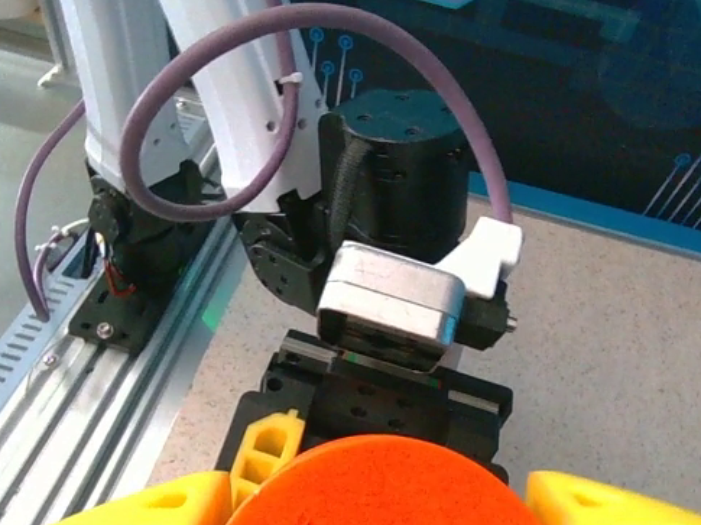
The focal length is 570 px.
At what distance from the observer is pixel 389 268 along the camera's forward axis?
171 millimetres

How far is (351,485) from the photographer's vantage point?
7.3cm

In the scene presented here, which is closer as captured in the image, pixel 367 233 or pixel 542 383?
pixel 367 233

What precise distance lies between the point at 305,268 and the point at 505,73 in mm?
482

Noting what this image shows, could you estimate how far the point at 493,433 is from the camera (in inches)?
8.25

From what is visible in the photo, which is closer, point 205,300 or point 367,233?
point 367,233

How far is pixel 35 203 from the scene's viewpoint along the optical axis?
24.68 inches

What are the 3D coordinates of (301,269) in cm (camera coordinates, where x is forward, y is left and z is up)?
(31.1, 2.6, -0.4)

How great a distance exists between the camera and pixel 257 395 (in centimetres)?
20.8

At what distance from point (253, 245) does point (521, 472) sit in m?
0.329

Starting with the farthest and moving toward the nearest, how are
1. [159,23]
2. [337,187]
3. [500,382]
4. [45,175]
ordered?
[45,175] > [500,382] > [159,23] > [337,187]

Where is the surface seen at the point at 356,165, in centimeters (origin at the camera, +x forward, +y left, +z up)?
(24.9, -0.3, 4.2)

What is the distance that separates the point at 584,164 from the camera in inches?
29.29

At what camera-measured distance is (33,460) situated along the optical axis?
44.1cm

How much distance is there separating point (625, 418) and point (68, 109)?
0.743 meters

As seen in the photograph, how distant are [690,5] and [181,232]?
1.866 feet

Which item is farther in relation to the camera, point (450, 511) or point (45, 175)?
point (45, 175)

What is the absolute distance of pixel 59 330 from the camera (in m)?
0.521

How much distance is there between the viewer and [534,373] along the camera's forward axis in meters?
0.562

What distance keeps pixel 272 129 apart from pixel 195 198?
0.748ft

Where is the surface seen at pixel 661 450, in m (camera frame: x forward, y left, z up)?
(0.521, -0.300, -0.181)

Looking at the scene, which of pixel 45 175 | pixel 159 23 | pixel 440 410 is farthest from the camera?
pixel 45 175

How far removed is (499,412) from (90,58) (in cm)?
34.6
